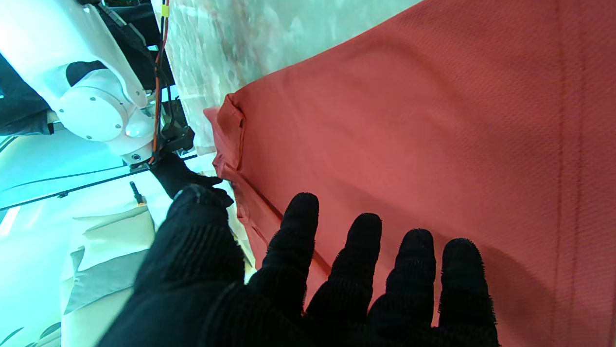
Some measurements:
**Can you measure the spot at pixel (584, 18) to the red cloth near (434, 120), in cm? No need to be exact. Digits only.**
7

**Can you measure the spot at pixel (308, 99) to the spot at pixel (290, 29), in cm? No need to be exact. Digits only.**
6

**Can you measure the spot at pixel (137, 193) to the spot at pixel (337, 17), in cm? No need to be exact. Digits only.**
108

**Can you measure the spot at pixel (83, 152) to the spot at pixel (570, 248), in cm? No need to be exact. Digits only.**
259

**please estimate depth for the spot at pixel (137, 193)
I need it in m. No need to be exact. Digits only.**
1.01

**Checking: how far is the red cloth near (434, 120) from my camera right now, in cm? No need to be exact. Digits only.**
15

